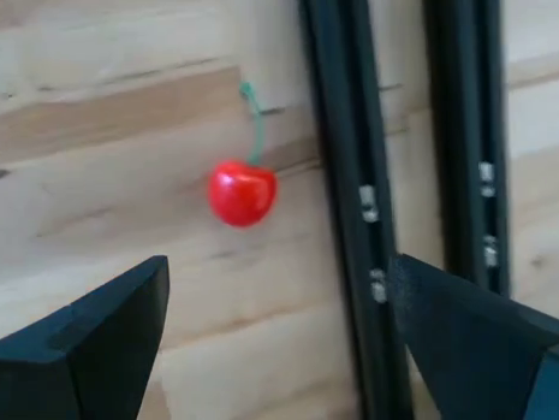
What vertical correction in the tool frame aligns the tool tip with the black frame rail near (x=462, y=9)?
up 3.0 inches
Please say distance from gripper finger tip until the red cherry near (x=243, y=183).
approx. 2.0 inches
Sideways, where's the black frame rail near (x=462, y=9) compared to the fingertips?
right 3.1 inches
